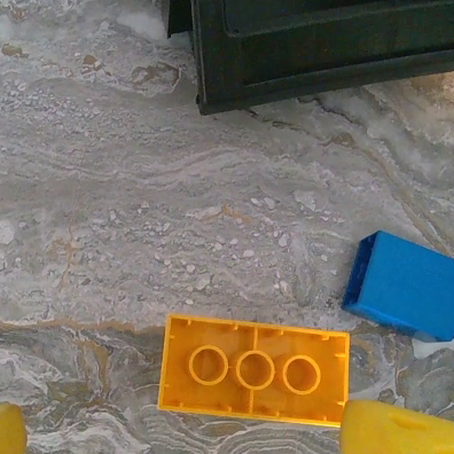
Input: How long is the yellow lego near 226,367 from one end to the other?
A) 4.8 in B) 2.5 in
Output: B
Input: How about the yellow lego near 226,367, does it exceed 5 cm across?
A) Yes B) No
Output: B
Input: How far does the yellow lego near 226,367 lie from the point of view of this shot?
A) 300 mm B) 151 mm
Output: B
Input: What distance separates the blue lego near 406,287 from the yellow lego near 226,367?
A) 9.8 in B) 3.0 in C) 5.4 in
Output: B
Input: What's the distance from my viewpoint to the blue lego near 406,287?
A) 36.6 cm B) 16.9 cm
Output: B
